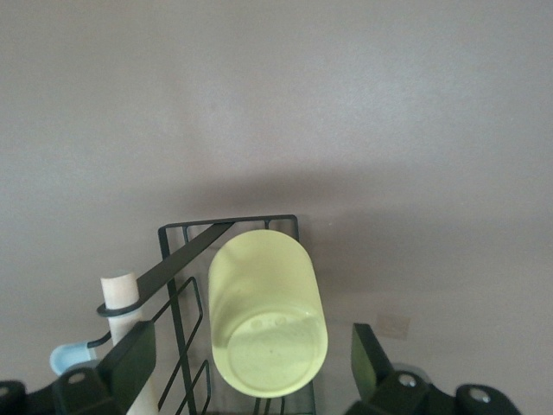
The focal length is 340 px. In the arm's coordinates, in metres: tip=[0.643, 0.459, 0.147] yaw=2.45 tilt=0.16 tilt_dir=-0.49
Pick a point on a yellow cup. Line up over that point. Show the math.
Yellow cup: pixel (270, 337)
Going straight down, the gripper lands at: (256, 330)
Offset right in the picture ~ 0.007 m
Offset up in the picture ~ -0.001 m
Picture right, in the arm's axes = (cos(yaw), sin(yaw)) = (cos(2.45), sin(2.45)) = (-0.770, 0.638)
Picture up, in the arm's axes = (-sin(yaw), cos(yaw)) = (-0.638, -0.770)
Move = offset right * picture right + offset up * picture up = 0.007 * (-0.770, 0.638) + (-0.001) * (-0.638, -0.770) = (-0.005, 0.005) m
Goal = tip + move = (0.643, 0.459) + (-0.005, 0.005) = (0.638, 0.464) m
Length of the move = sqrt((-0.005)**2 + 0.005**2) = 0.007 m
Already lined up (within 0.02 m)? 0.007 < 0.02, so yes
